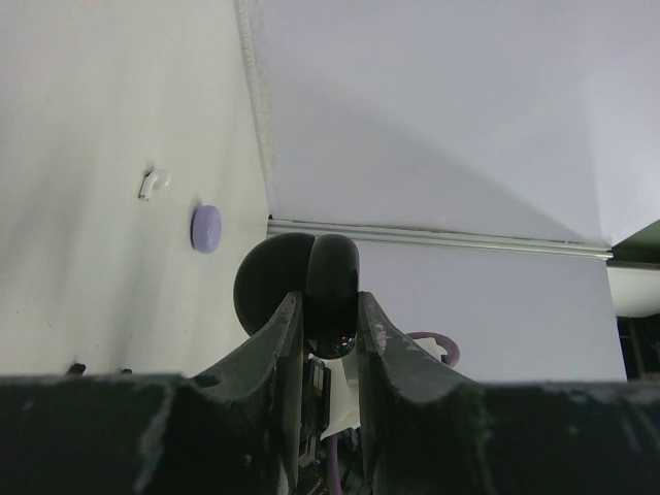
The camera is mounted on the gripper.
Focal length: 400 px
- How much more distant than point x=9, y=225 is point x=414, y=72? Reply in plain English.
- Something like 0.428 m.
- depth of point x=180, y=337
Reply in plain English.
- Roughly 0.381 m.
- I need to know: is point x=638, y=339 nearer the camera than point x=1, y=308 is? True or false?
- false
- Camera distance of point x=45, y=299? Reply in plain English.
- I'd estimate 0.182 m.
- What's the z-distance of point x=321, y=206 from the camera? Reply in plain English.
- 0.978 m.
